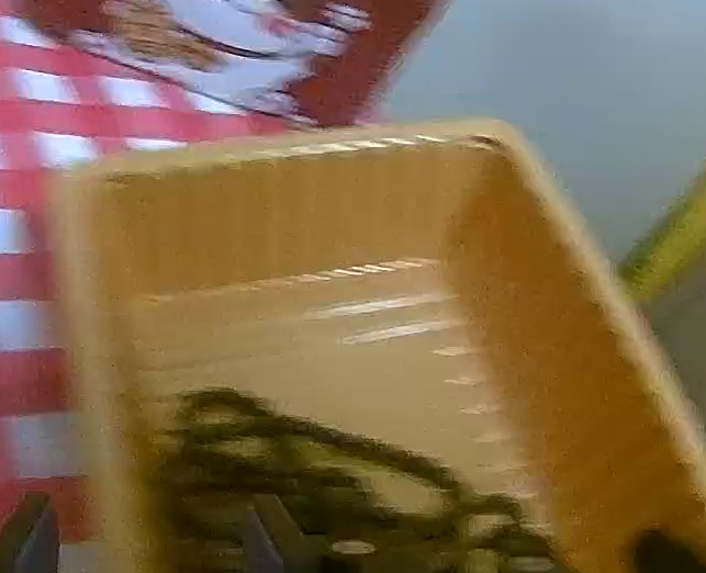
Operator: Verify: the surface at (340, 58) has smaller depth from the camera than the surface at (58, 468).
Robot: no
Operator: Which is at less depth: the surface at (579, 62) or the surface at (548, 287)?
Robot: surface at (548, 287)
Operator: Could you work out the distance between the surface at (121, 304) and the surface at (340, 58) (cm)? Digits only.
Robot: 22.7
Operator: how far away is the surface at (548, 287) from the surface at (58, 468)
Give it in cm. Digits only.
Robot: 21.1
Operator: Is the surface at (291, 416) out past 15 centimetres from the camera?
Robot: yes
